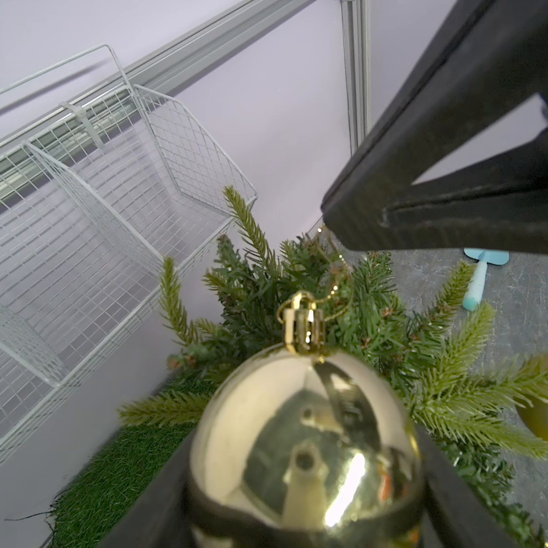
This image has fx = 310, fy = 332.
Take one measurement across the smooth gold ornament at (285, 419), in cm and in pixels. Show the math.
True size: about 5.0 cm
Edges: (201, 419), (410, 420)
Size in the image = sqrt((410 - 201)^2 + (420 - 419)^2) = 209 px
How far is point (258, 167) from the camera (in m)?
0.545
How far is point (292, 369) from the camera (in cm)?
7.6
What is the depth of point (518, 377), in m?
0.182
